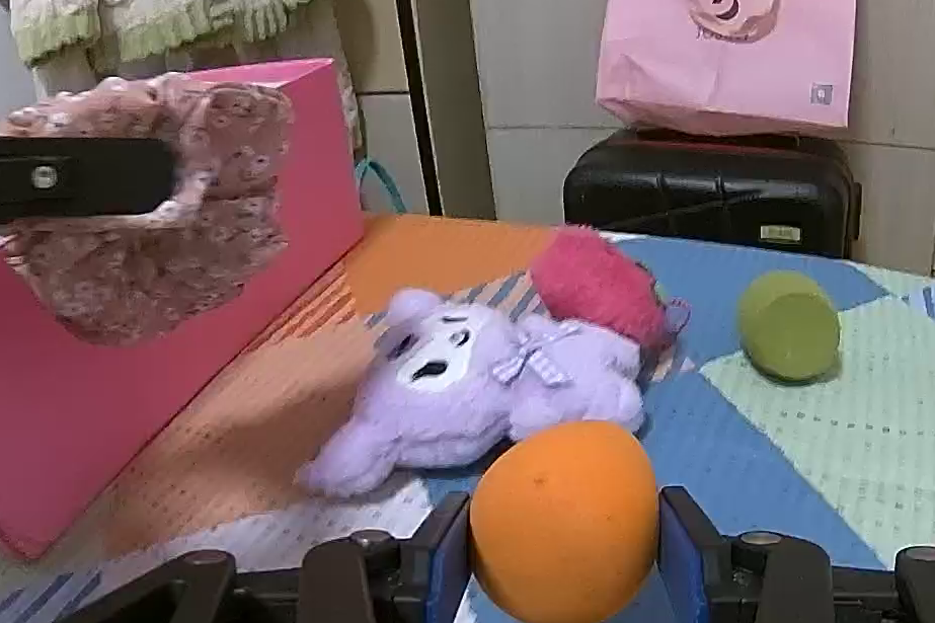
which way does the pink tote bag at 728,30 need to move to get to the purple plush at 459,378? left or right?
left
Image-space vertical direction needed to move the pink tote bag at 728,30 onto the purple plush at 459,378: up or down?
down
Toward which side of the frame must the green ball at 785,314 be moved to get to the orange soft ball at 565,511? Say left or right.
left
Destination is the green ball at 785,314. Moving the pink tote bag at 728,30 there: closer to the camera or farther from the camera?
closer
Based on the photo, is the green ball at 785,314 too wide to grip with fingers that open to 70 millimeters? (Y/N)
N
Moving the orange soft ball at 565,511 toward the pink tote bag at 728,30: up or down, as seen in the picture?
up
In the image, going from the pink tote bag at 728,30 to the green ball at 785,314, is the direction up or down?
down
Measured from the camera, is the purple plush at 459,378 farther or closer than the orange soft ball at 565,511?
farther
